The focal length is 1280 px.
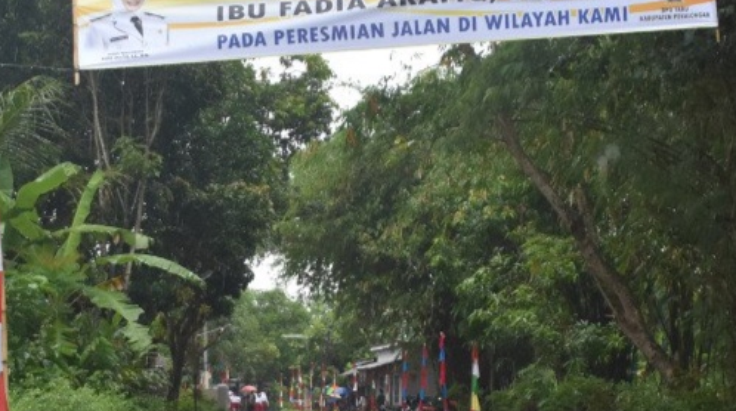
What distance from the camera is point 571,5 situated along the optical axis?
1144 centimetres

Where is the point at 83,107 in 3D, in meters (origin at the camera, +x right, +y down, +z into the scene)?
(-5.63, -1.94, 25.31)

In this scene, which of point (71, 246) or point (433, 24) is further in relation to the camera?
point (71, 246)

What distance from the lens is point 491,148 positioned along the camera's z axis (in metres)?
21.9

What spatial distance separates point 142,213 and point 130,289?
1.50m

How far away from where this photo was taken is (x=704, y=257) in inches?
801

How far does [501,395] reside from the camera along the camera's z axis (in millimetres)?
37700

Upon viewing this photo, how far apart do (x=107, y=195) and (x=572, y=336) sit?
12.1 m

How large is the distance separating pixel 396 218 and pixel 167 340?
24.1ft

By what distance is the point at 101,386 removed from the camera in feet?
65.1

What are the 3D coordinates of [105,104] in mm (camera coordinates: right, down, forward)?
(-5181, -1993, 25264)

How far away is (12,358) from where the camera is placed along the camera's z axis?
17.8 meters

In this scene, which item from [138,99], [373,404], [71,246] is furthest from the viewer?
[373,404]

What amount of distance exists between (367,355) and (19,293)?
46.0 m

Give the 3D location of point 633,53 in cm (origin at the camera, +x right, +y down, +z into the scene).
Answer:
(322, -183, 1576)

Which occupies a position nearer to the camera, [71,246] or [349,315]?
[71,246]

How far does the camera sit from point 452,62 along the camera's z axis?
19.2 metres

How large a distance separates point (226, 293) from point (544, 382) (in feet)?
30.2

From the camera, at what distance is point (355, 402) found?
7017 cm

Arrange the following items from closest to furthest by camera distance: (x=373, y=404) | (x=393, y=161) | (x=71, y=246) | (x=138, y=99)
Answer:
(x=71, y=246) < (x=138, y=99) < (x=393, y=161) < (x=373, y=404)

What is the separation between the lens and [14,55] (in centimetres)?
2500

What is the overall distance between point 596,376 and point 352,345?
75.6 ft
